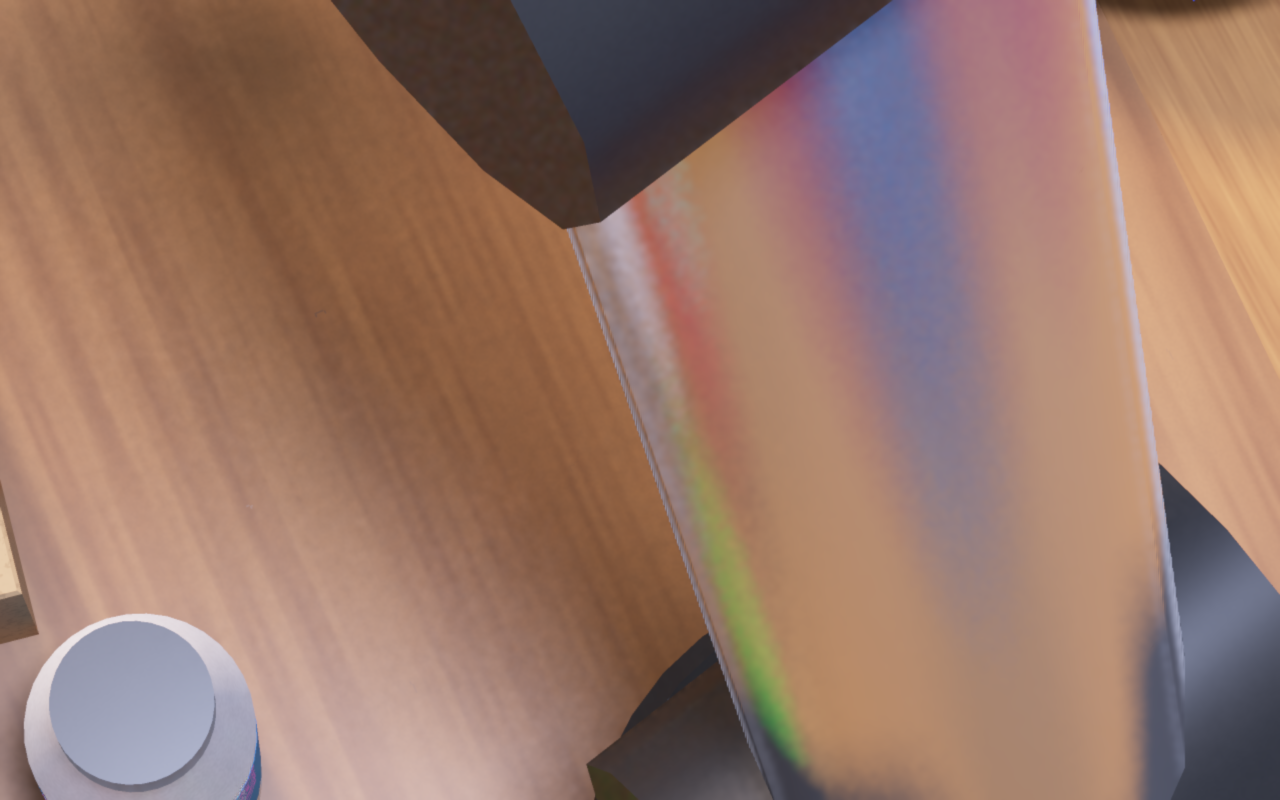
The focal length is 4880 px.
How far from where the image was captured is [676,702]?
32.77 inches

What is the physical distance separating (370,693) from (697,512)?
1.139ft

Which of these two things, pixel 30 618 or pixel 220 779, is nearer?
pixel 220 779

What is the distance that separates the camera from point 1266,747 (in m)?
0.803

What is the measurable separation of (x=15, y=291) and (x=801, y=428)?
16.81 inches

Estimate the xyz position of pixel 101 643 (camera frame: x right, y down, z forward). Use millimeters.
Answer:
(-98, 44, 890)

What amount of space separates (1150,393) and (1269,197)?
51 mm

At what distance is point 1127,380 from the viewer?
2.203ft

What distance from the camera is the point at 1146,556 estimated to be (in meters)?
0.720

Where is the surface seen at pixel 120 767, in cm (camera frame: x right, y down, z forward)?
(-9.4, 6.7, 88.6)

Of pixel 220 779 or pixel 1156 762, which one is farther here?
pixel 220 779

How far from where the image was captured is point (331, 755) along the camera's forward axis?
1.013 m

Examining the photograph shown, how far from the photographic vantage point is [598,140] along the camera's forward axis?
497mm

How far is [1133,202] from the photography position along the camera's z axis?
1.046 meters

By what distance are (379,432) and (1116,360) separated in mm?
384

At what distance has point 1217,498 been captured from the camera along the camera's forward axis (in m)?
1.035
